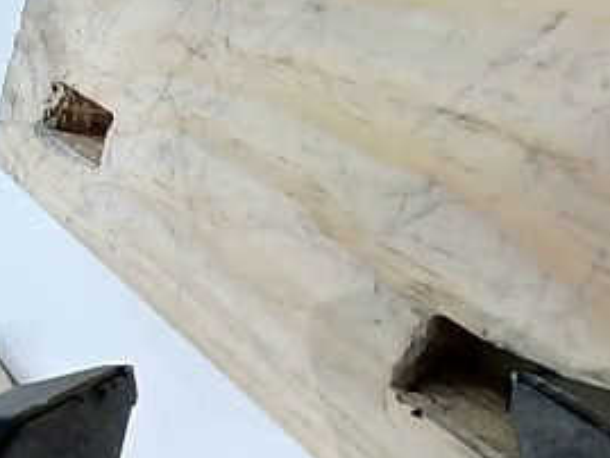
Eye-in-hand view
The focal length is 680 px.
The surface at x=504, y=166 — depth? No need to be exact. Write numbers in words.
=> ten centimetres
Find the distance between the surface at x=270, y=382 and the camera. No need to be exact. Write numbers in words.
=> twelve centimetres
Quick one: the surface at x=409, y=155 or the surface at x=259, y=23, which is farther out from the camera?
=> the surface at x=259, y=23
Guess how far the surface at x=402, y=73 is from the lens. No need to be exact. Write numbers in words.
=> twelve centimetres
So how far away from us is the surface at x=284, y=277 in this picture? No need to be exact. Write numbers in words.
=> twelve centimetres
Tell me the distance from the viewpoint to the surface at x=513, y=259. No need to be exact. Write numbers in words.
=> ten centimetres
